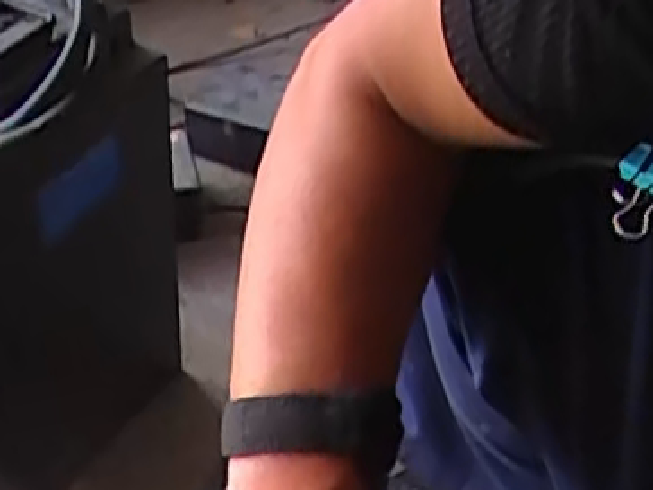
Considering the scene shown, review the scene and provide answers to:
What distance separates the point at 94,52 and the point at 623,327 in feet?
1.178

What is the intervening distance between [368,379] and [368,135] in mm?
95

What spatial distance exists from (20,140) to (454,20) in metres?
0.310

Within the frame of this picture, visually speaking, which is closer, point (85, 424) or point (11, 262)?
point (11, 262)

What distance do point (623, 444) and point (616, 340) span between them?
49 mm

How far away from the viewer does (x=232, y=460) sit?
410 millimetres

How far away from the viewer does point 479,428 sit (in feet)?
1.819

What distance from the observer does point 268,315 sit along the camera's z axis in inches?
16.40

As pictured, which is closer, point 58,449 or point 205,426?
point 58,449

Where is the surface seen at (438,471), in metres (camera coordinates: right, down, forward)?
(0.072, 0.144, 0.664)

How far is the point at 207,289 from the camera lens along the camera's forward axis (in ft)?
3.113

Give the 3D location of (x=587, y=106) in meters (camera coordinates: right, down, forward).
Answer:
(0.089, -0.047, 0.369)

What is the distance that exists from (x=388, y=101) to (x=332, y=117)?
0.024 metres

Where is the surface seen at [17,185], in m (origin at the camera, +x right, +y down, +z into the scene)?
(-0.184, -0.035, 0.613)

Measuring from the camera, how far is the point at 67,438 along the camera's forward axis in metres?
0.800

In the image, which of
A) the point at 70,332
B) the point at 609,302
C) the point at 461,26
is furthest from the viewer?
the point at 70,332

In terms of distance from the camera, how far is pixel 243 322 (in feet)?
1.410

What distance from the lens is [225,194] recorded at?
1.039 metres

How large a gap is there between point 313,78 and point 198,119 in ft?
2.209

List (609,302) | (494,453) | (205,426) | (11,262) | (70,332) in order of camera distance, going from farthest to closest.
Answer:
(205,426) → (70,332) → (11,262) → (494,453) → (609,302)

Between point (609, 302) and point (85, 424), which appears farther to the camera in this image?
point (85, 424)

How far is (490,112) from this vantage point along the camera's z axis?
388mm

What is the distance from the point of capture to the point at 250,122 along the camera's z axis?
43.38 inches
